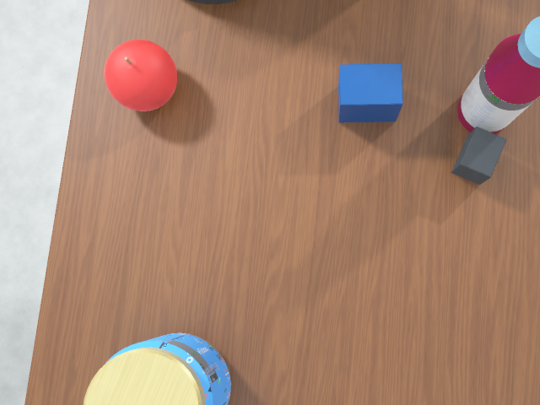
closest to cam between the block seen at <369, 92> and the bottle seen at <515, 74>?
Options: the bottle | the block
the bottle
How far away does pixel <35, 179> sit from the point where this was shot?
Options: 68 centimetres | 322 centimetres | 148 centimetres
148 centimetres
Estimate the distance from the camera to pixel <93, 392>.
Options: 40 centimetres | 18 centimetres | 86 centimetres
40 centimetres
So how far away from us is pixel <501, 210> in this picture?
Options: 48 centimetres | 76 centimetres
48 centimetres
From this vantage point, how far off is pixel <102, 161>?
Options: 53 centimetres | 284 centimetres | 162 centimetres | 92 centimetres
53 centimetres
what is distance of pixel <513, 22> to the camera
Options: 87 centimetres | 51 centimetres
51 centimetres
depth from camera for pixel <495, 35>
Options: 30 centimetres | 17 centimetres | 10 centimetres | 51 centimetres
51 centimetres
dist the bottle seen at <515, 74> to pixel <501, 210>?
Options: 15 centimetres | 8 centimetres | 4 centimetres | 2 centimetres
15 centimetres
